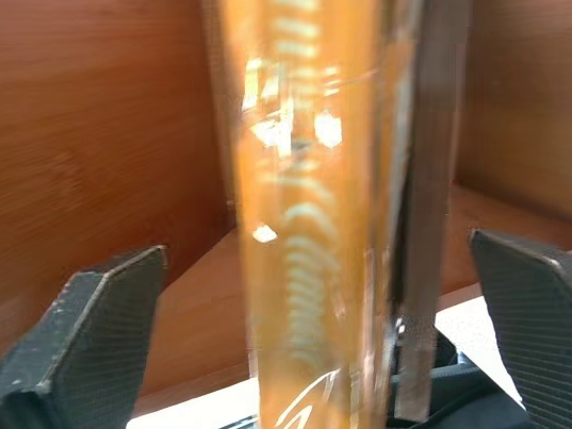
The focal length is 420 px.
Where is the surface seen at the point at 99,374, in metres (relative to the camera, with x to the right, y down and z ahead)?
(-0.031, 0.027, 0.068)

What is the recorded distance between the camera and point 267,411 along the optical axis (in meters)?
0.084

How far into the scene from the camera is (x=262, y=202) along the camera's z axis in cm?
7.2

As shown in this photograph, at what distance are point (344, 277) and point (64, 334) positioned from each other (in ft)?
0.152

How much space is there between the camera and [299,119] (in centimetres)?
6.9

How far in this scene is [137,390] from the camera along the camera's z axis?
0.083m

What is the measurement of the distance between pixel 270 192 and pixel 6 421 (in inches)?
1.98

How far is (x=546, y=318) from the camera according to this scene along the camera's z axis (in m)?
0.074

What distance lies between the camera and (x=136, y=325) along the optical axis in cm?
8.3

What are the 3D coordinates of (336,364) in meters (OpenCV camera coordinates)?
(0.010, 0.030, 0.083)

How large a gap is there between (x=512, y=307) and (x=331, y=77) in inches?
2.33

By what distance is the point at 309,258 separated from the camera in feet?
0.239

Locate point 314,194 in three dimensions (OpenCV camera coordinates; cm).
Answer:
(0.5, -0.3, 7.0)

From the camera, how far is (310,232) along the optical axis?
7.1 centimetres

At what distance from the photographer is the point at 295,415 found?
84 mm

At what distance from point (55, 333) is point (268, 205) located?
0.127 ft

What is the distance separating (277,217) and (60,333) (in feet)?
0.126
